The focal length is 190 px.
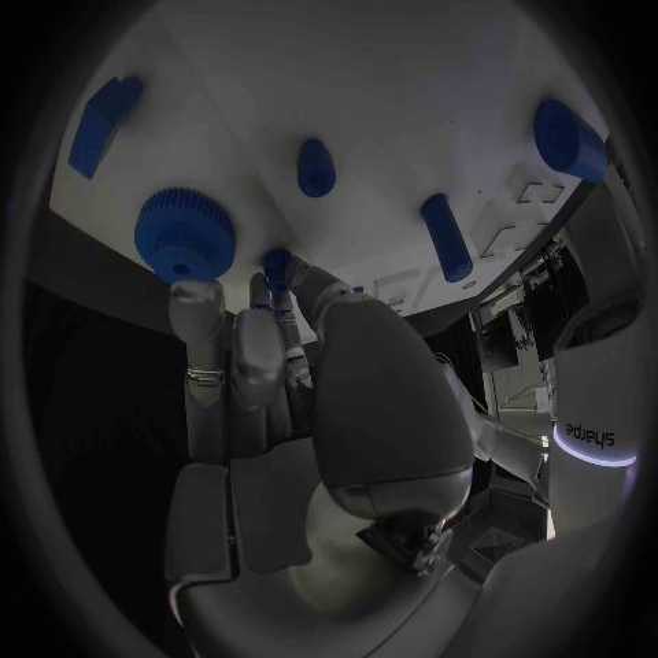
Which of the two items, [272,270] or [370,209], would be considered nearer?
[370,209]

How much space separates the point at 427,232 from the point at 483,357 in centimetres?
166.9

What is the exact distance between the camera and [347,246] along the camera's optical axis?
0.114 metres

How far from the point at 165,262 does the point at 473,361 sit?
171.3cm

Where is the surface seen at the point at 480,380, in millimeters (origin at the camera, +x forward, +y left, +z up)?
(1131, -1235, -338)

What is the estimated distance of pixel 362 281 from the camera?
0.191m

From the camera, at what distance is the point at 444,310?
36.4cm

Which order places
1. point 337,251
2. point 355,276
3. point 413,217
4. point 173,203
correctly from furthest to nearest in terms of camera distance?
point 355,276 > point 337,251 > point 413,217 > point 173,203

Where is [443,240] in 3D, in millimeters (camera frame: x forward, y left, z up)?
(80, -61, 36)

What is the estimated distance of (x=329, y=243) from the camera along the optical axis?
10.9 centimetres

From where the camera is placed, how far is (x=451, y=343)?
4.246ft

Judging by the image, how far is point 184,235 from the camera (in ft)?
0.236

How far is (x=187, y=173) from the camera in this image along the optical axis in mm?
60

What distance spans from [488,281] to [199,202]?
0.385 m

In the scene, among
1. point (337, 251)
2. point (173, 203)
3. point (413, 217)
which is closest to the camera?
point (173, 203)

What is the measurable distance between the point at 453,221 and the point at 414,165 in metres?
0.033

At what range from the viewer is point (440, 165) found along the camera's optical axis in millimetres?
65

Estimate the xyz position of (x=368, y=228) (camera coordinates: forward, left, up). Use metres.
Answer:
(0.101, -0.026, 0.047)

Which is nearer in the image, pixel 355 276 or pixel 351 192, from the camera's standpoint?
pixel 351 192

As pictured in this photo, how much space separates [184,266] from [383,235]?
0.402 ft

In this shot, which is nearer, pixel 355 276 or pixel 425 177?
pixel 425 177

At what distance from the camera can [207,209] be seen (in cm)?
7.4
